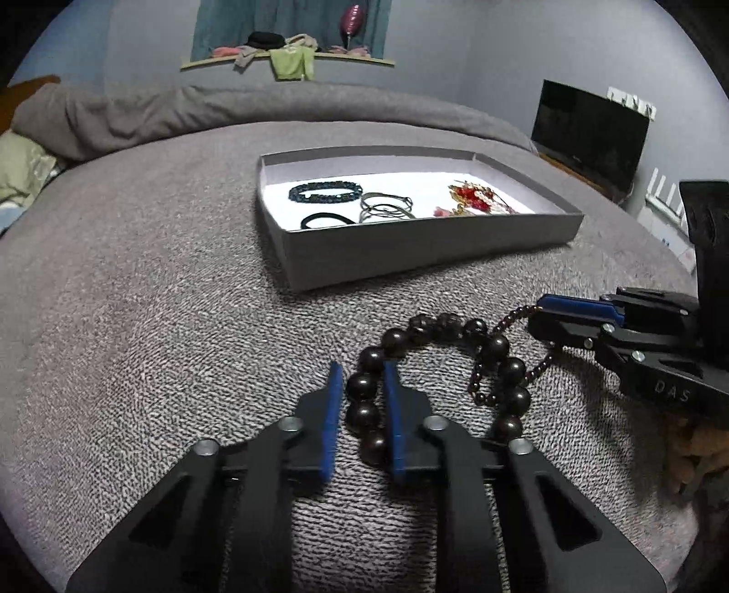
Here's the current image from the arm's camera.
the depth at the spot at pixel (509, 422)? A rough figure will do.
roughly 9 centimetres
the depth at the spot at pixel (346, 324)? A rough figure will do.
roughly 14 centimetres
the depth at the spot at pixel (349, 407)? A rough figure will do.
roughly 10 centimetres
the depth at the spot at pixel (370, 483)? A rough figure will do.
roughly 8 centimetres
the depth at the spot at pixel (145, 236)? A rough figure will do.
roughly 18 centimetres
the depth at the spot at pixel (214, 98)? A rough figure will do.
roughly 51 centimetres
